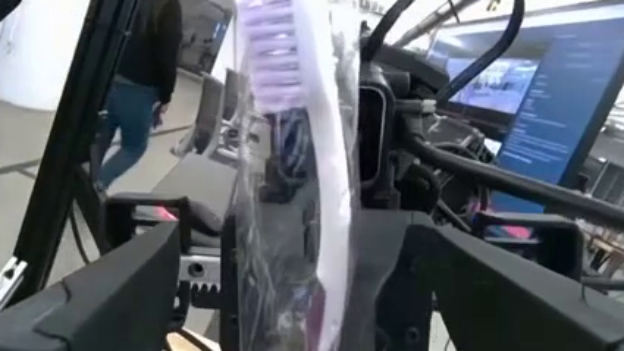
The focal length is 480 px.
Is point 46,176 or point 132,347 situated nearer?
point 132,347

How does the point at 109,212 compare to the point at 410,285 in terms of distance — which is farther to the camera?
the point at 109,212

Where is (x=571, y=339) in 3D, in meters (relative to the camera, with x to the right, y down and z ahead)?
(0.035, 0.022, 0.068)

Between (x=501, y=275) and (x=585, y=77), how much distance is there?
79.1 cm

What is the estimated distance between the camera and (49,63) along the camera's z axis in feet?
12.340

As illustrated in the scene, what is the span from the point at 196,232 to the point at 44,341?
0.480 ft

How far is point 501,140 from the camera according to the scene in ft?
2.962

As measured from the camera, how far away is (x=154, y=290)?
0.088 meters

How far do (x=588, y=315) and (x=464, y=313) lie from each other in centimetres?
2.8

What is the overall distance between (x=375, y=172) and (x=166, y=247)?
0.391ft

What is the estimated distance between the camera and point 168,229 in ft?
0.322

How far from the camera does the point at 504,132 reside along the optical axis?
905 millimetres

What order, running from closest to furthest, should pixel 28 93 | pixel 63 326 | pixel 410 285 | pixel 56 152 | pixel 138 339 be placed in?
1. pixel 63 326
2. pixel 138 339
3. pixel 410 285
4. pixel 56 152
5. pixel 28 93

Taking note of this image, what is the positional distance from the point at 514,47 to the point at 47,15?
3.832m

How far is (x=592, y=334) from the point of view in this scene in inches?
2.56

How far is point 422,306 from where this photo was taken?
16.9 centimetres

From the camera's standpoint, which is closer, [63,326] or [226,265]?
[63,326]

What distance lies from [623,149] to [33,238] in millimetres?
5316

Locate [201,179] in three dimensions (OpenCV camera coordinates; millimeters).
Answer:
(-275, 11, 1166)

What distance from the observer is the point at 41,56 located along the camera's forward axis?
12.168 ft

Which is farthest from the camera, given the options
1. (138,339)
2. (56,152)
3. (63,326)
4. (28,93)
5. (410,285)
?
(28,93)

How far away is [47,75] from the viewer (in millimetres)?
3788

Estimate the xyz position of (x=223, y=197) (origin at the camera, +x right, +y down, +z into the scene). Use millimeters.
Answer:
(-207, 51, 1100)
